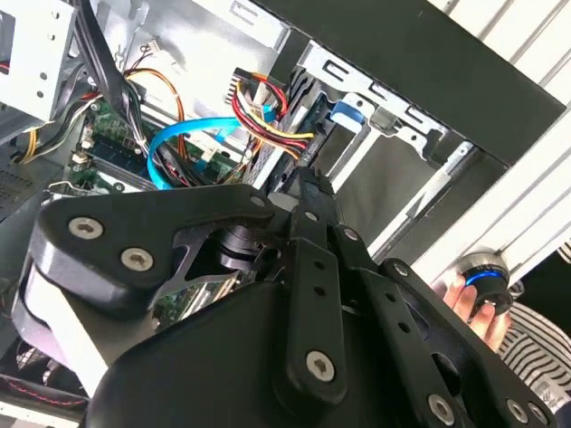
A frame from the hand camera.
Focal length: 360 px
Now determine: the point at [98, 300] or the point at [170, 31], which is farther from the camera? Answer: The point at [170, 31].
depth of the point at [551, 266]
Use millimeters. Answer: 686 mm.
Is the point at [429, 100] or the point at [170, 385] the nearer one? Answer: The point at [170, 385].
What's the distance between the point at [170, 31] and the point at [48, 53], in millimeters? Answer: 163 mm.
How far off is the point at [48, 53] from whoever took this picture, in millimeters? Answer: 167 mm.
Let me know the depth of the point at [338, 366]. Use millimeters. Answer: 65 mm.
Could you work out the distance between the point at [338, 366] and the point at [429, 100], in millimeters? Answer: 140 mm.
